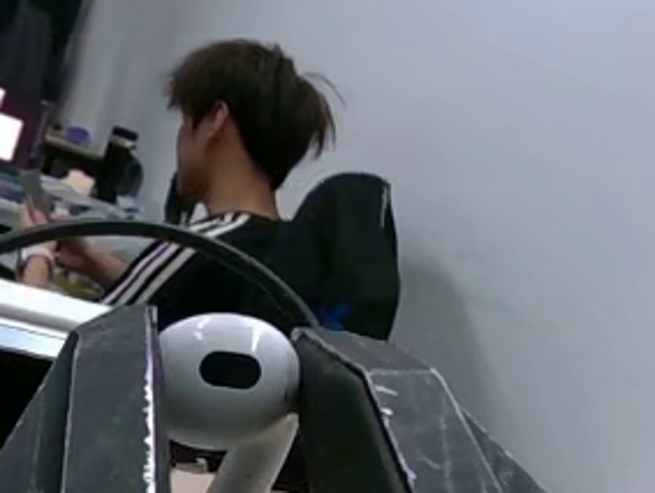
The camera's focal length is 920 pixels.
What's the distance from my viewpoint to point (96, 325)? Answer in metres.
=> 0.091 m
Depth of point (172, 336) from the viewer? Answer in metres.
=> 0.100 m
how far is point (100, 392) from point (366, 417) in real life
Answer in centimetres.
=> 2.3 cm
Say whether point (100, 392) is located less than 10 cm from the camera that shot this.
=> Yes
